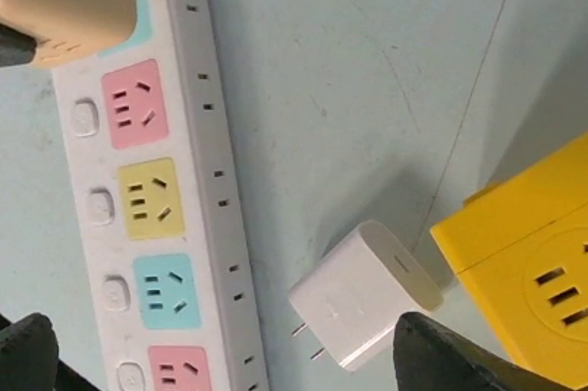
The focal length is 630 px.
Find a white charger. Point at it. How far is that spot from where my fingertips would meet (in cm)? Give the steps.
Where the fingertips would meet: pixel (222, 323), depth ≈ 14.9 cm
White charger: pixel (368, 283), depth ≈ 23.2 cm
Ahead = object depth − fingertip depth = 23.2 − 14.9 = 8.3 cm
Right of the fingertips ≈ 5.3 cm
Down from the fingertips ≈ -0.5 cm
Distance = √(ahead² + right² + down²) = √(8.3² + 5.3² + (-0.5)²) = 9.9 cm
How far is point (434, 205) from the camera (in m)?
0.241
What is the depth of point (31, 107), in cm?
35.7
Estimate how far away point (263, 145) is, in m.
0.278
